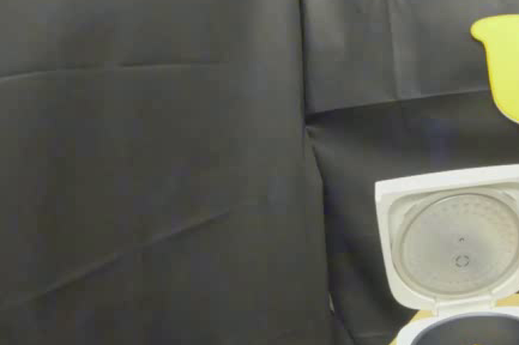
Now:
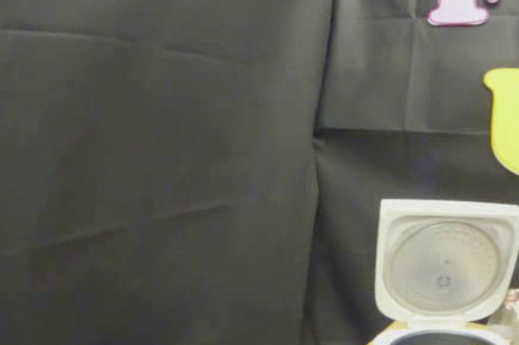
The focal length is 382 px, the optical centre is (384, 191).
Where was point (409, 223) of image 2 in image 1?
[410, 203]
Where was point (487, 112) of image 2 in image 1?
[482, 65]
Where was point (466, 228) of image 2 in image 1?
[476, 198]
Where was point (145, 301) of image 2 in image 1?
[162, 325]
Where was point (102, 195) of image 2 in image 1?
[91, 228]
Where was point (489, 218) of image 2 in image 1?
[500, 183]
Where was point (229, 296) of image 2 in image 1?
[250, 304]
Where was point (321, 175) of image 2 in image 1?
[322, 162]
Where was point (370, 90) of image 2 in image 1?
[354, 64]
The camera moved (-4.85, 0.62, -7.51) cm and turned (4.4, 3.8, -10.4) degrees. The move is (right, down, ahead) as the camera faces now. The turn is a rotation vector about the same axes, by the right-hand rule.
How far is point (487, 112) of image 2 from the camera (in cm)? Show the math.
Same point in image 1: (482, 65)
Lens distortion: too large to triangulate
Depth by eye: about 104.6 cm
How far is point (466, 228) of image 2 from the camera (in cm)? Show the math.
Same point in image 1: (476, 198)
Lens distortion: too large to triangulate
Depth by eye: about 64.3 cm
